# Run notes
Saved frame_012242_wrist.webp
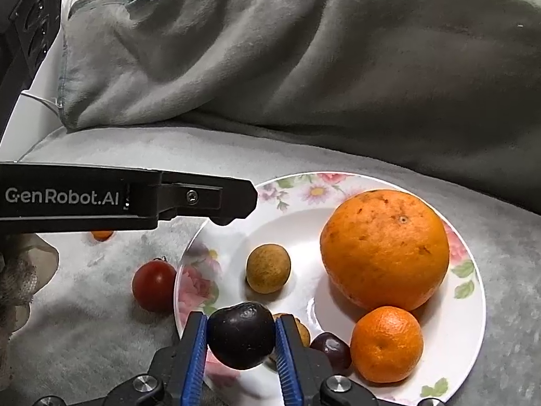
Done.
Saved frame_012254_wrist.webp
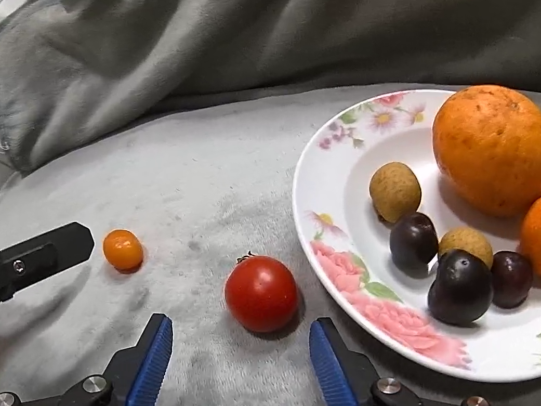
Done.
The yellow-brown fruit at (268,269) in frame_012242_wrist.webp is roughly 2.7 cm across.
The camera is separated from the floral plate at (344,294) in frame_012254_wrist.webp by 10.6 cm.
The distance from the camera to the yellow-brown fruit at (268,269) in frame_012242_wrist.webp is 18.3 cm.
